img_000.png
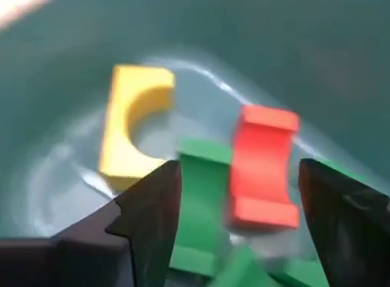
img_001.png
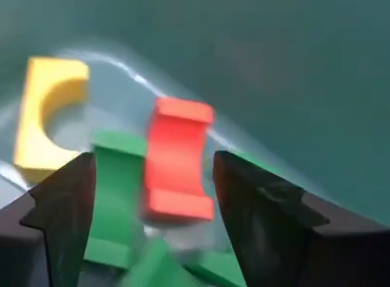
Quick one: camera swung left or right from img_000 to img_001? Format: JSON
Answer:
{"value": "right"}
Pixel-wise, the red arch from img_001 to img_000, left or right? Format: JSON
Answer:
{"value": "right"}
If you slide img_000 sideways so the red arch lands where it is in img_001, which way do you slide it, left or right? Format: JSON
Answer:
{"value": "left"}
